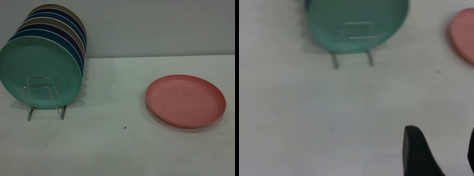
In the comparison between the point at column 447, row 68 and the point at column 371, row 127, the closer to the camera is the point at column 371, row 127.
In the comparison between the point at column 455, row 69 and the point at column 352, row 125, the closer to the camera is the point at column 352, row 125.
In this image, the depth of the point at column 386, row 105 is roughly 41.7 cm.
From the lens, the point at column 312, row 28 is about 41.0 cm away.
The distance from the camera to the point at column 359, row 104 is 41.3 cm.
Between the point at column 386, row 105 and the point at column 371, row 127, the distance is 5.2 cm.
The point at column 352, row 125 lies at a distance from the point at column 447, row 68 of about 24.1 cm.
